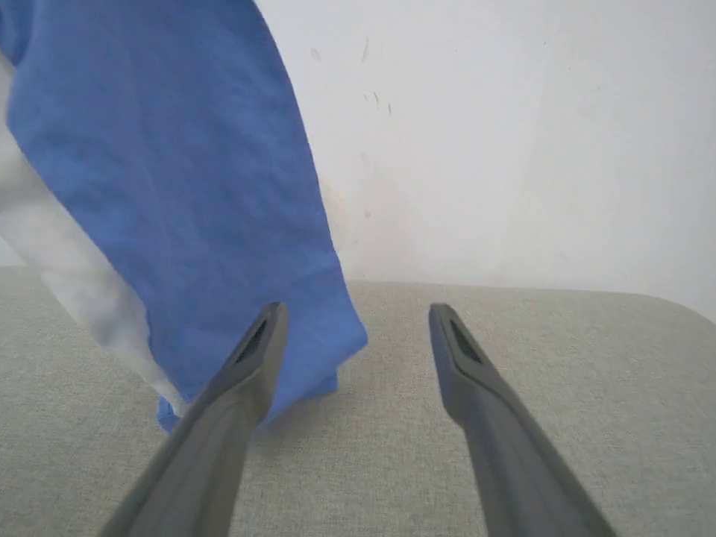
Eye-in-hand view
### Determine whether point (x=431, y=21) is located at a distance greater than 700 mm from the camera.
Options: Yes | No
No

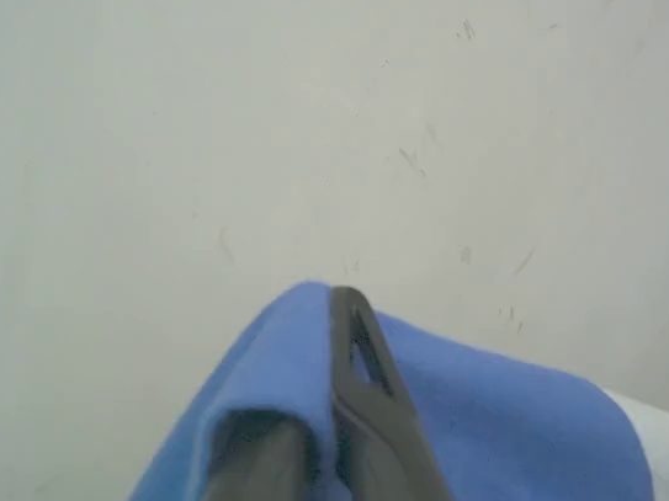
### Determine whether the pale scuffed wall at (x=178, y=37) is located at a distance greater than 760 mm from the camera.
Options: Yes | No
No

